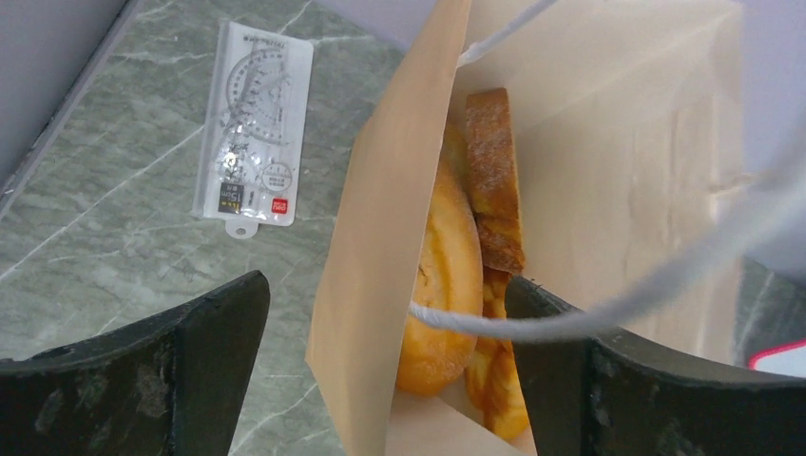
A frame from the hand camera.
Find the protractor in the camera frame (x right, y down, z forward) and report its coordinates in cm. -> [-13.1, -9.3, 35.9]
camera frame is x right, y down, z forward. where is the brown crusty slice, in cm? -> [4.8, -2.5, 21.2]
